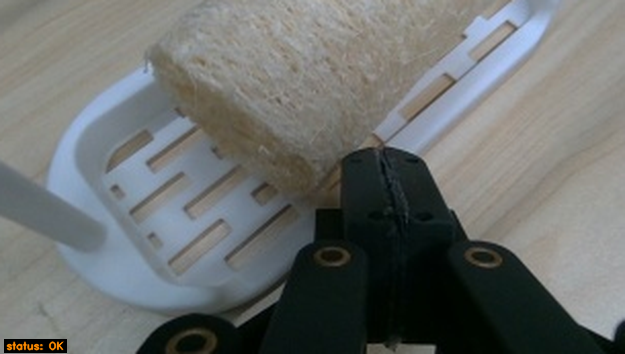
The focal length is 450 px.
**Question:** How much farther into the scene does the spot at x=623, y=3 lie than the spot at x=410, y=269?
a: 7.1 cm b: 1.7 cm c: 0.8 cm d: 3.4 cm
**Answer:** a

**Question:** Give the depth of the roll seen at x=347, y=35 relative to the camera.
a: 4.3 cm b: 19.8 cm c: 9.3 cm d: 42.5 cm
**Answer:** c

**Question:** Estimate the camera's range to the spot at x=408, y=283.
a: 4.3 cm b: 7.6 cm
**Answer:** b

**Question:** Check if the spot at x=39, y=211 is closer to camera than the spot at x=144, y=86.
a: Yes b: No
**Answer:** a

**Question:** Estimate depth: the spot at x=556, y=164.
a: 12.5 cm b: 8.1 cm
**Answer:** a

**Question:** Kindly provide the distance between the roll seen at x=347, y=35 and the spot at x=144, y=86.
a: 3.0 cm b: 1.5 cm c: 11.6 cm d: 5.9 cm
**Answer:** d

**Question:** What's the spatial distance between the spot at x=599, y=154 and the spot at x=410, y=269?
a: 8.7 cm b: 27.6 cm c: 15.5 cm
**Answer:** a

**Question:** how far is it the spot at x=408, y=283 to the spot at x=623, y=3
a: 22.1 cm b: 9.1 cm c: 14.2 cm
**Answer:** c

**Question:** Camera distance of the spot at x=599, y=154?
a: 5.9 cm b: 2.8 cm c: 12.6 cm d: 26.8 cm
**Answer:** c

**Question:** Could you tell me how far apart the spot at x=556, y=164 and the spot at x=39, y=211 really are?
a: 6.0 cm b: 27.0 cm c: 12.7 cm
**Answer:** c

